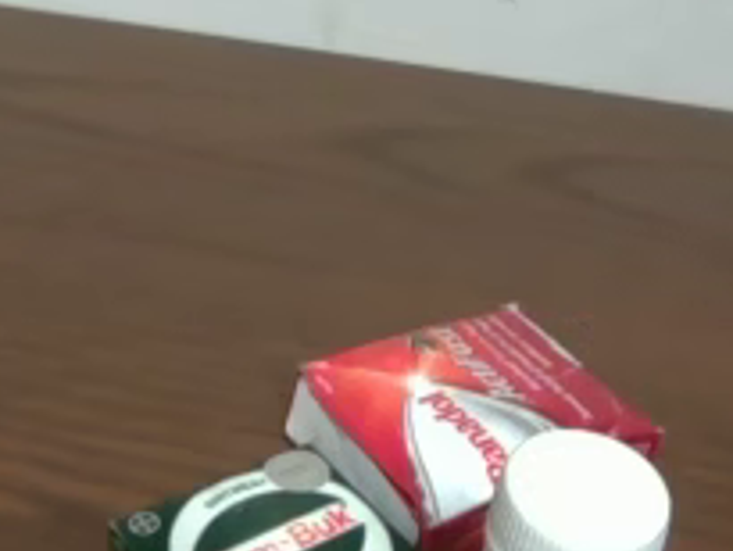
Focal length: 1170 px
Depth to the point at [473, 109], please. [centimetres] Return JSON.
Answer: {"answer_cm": 57.8}
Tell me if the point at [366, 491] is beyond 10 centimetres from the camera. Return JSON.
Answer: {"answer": true}
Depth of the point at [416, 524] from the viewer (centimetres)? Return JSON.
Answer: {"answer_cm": 30.0}
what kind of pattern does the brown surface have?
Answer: wood grain
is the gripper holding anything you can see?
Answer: no, nothing visible
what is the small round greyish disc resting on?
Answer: the dark green box
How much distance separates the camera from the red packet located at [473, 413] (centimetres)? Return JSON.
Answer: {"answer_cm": 32.5}
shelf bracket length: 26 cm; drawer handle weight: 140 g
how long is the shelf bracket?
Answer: the shelf bracket is 26 cm long.
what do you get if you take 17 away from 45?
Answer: 28
